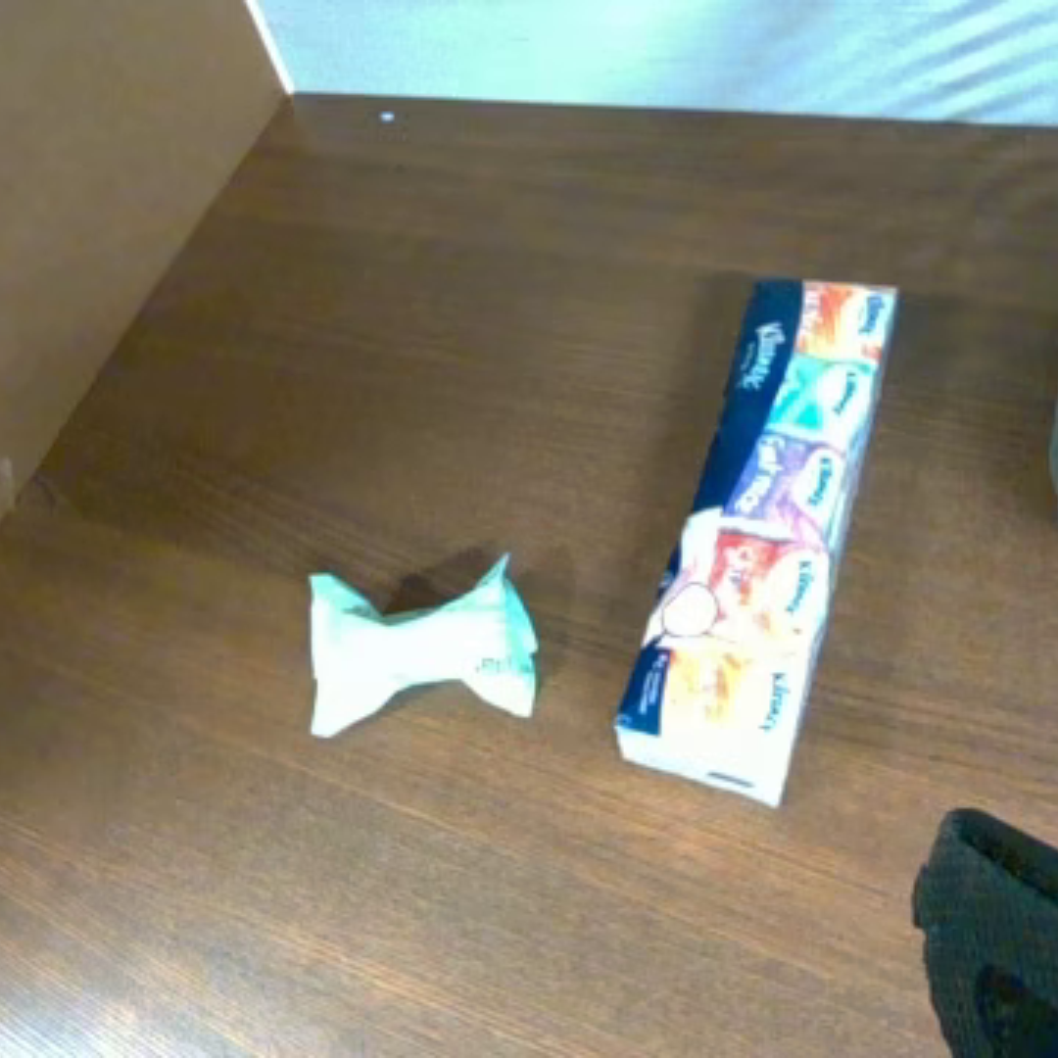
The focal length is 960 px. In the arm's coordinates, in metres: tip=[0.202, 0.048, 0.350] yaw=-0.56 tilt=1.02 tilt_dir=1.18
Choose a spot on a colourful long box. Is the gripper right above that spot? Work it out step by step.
Colourful long box: at (709, 715)
Spot straight below the gripper: (674, 1048)
Error right in the picture ~ 0.030 m
Error up in the picture ~ 0.122 m
Picture right, in the arm's axes = (cos(yaw), sin(yaw)) = (cos(-0.56), sin(-0.56)) = (0.847, -0.531)
Picture up, in the arm's axes = (-sin(yaw), cos(yaw)) = (0.531, 0.847)
Move = error right * picture right + error up * picture up = 0.030 * (0.847, -0.531) + 0.122 * (0.531, 0.847) = (0.090, 0.087) m
Goal = tip + move = (0.202, 0.048) + (0.090, 0.087) = (0.292, 0.135) m
Length of the move = sqrt(0.090**2 + 0.087**2) = 0.125 m
Lined up (within 0.02 m)? 0.125 >= 0.02, so no
